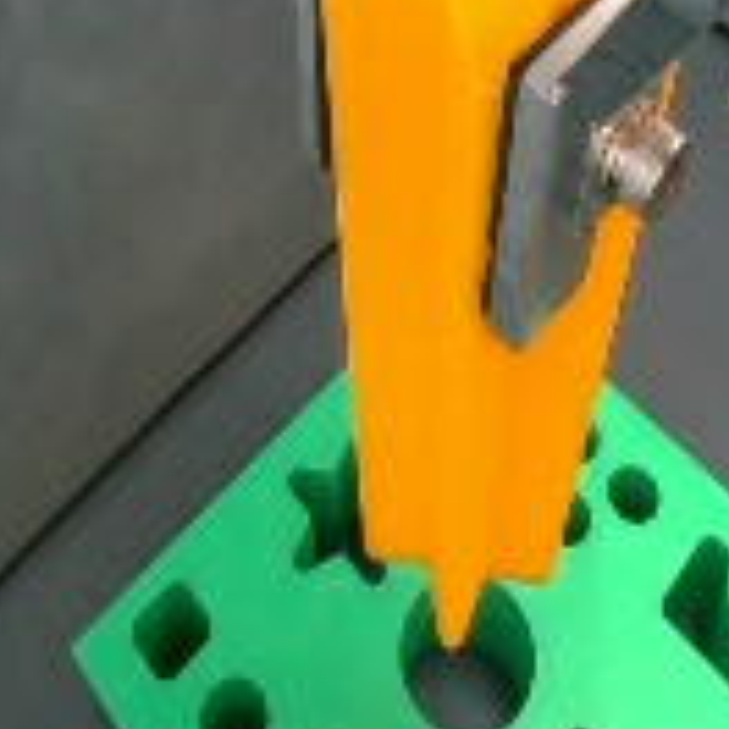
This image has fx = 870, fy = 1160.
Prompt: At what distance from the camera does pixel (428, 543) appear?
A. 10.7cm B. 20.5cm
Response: B

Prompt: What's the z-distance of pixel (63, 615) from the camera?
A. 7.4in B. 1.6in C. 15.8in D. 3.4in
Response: C

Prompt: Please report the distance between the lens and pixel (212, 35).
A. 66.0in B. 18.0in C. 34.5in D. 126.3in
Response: B

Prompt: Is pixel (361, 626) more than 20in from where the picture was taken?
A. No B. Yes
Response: A

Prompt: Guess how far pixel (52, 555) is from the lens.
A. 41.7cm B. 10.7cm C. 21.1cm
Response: A

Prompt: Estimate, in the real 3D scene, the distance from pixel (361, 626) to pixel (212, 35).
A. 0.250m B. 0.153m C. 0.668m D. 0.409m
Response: A

